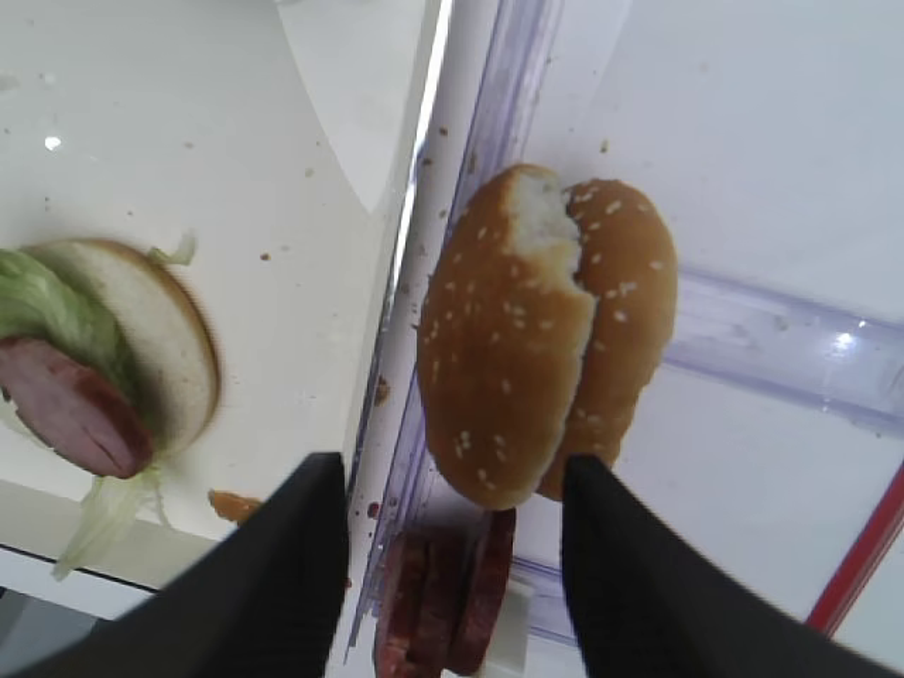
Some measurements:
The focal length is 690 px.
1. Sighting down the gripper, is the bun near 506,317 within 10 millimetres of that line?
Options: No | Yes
No
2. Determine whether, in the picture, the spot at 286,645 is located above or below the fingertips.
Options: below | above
below
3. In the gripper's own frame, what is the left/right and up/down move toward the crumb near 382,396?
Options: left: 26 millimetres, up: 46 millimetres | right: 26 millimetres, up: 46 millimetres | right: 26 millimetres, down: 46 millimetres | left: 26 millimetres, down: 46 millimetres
left: 26 millimetres, down: 46 millimetres
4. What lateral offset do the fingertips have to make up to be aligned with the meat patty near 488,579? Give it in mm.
Right: 11 millimetres
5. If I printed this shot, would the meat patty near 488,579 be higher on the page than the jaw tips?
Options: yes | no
no
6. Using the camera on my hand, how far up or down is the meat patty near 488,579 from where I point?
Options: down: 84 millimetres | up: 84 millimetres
down: 84 millimetres
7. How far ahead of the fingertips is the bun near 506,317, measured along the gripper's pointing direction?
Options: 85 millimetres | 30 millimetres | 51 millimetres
30 millimetres
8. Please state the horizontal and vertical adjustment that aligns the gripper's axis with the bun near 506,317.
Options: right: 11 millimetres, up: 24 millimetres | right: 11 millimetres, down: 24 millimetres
right: 11 millimetres, up: 24 millimetres
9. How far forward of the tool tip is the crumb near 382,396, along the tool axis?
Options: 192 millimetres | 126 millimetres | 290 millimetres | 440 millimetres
126 millimetres
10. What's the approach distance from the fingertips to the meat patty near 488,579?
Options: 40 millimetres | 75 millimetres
75 millimetres
